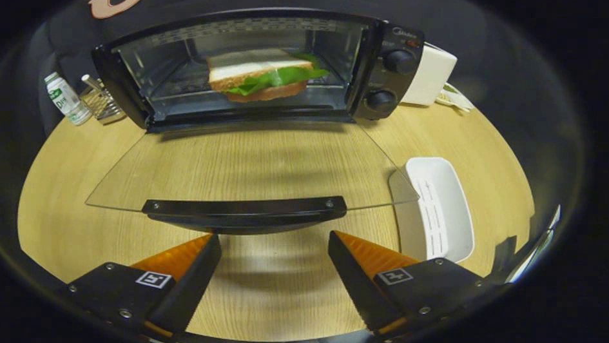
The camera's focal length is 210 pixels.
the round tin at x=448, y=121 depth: not in view
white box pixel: x=434, y=77
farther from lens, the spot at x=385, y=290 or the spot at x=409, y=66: the spot at x=409, y=66
